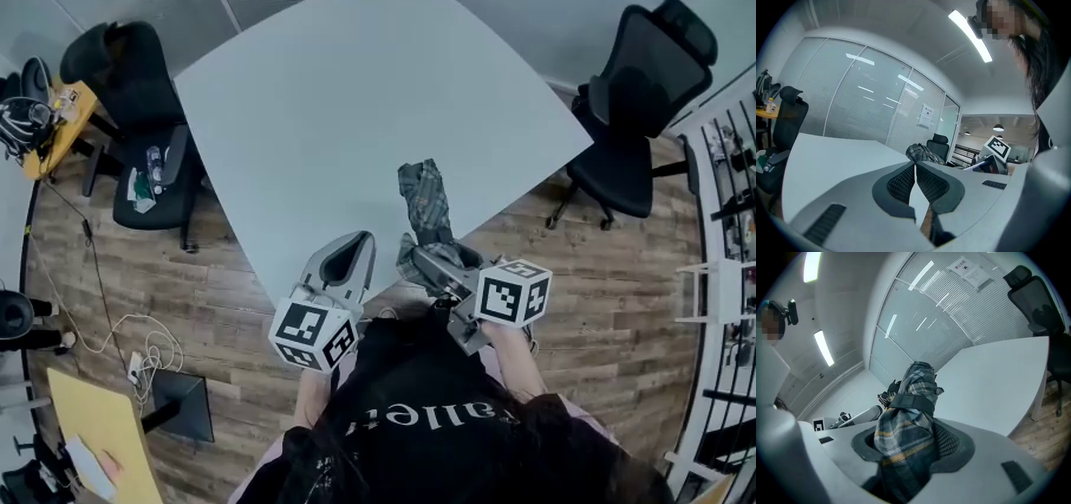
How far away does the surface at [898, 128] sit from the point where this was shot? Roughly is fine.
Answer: 4 feet.
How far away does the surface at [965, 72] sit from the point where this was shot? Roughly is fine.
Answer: 7 feet.
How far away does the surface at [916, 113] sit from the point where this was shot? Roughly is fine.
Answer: 5 feet.
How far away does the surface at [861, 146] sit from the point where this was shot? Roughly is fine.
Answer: 2 feet.
